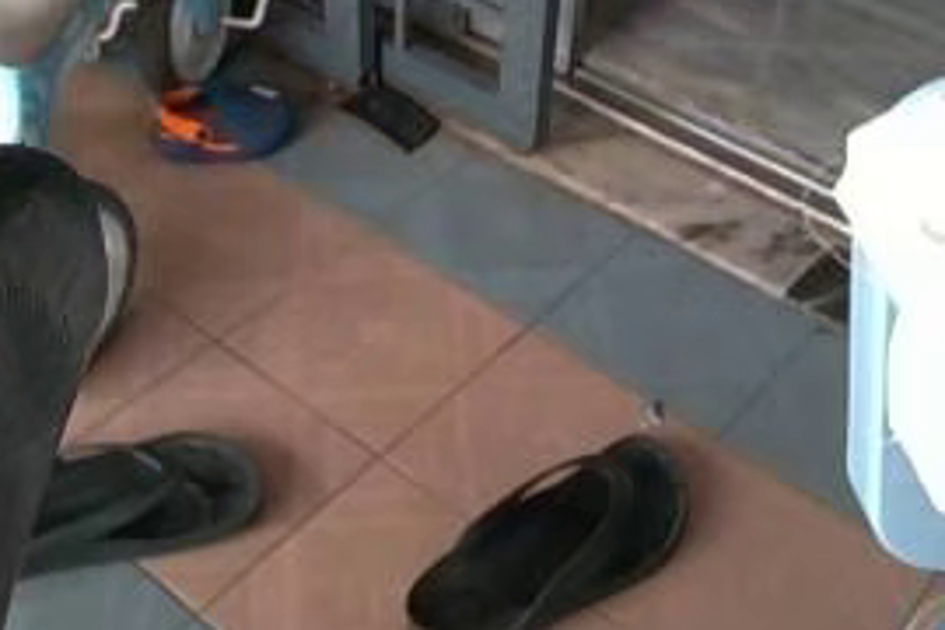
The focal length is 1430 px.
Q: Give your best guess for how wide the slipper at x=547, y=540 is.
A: Roughly 9 cm.
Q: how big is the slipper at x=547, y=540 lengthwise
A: Around 23 cm, longest side.
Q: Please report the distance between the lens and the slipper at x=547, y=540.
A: Roughly 98 cm from the viewpoint.
